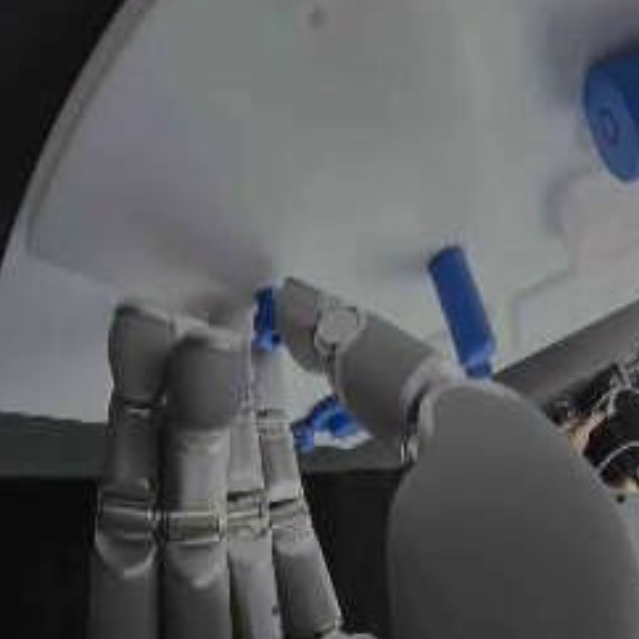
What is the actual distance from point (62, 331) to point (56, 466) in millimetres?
177

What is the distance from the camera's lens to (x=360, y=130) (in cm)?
9.5

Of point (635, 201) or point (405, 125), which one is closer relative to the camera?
point (405, 125)

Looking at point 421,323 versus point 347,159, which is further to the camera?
point 421,323

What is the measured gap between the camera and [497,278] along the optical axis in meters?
0.183

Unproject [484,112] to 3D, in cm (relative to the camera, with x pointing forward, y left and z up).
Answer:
(9.8, -4.8, 5.4)

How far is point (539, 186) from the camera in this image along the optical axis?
0.129 metres

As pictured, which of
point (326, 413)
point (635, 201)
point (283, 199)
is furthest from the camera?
point (326, 413)

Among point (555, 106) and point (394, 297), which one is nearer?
point (555, 106)

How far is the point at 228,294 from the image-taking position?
0.133 metres

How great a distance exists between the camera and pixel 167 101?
0.244ft

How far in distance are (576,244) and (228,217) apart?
0.184 meters

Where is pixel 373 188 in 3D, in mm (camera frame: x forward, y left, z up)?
(113, -17, 34)

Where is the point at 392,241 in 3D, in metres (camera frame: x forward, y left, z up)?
(0.136, -0.028, 0.025)

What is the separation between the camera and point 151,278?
11.4 cm

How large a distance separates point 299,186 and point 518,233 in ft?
0.361

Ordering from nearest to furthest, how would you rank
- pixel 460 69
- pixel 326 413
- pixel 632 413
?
pixel 460 69 → pixel 326 413 → pixel 632 413

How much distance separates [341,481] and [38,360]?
1.152 meters

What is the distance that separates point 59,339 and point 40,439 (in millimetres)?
129

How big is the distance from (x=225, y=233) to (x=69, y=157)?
0.050m

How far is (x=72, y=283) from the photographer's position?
0.101m

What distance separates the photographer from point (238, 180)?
9.8cm

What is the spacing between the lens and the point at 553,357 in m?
0.383
